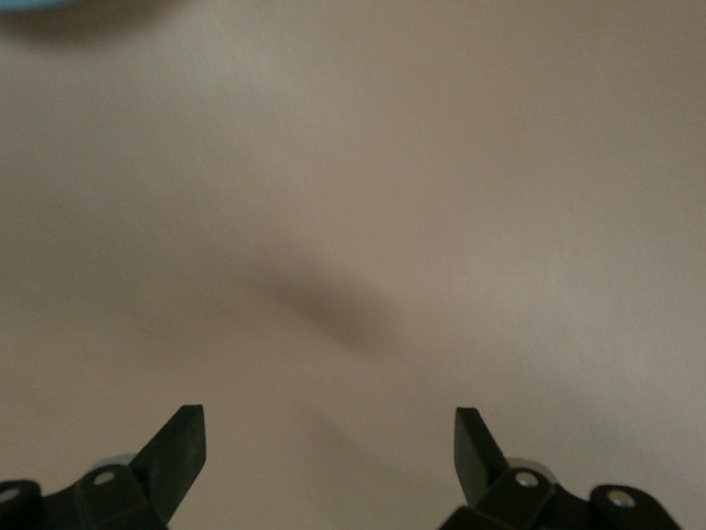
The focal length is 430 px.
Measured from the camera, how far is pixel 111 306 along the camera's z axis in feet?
0.716

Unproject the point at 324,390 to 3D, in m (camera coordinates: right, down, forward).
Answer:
(-0.017, 0.063, 0.223)

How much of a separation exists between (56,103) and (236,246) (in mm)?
110

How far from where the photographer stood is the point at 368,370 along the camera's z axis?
221 mm

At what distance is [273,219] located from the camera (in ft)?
0.692

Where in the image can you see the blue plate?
[20, 3]

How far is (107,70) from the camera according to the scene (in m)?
0.202

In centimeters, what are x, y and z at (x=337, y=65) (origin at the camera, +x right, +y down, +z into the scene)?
(-0.9, -9.6, 20.1)

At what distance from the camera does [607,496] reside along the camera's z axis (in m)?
0.096

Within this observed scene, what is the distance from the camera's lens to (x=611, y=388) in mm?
220

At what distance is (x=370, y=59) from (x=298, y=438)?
0.638 ft

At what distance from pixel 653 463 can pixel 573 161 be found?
0.165 m

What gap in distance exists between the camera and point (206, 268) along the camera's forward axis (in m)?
0.215

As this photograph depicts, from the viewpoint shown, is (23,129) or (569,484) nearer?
(23,129)

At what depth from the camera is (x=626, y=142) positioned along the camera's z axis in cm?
20.4

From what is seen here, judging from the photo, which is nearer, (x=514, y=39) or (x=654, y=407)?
(x=514, y=39)

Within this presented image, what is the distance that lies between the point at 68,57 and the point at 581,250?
0.265m
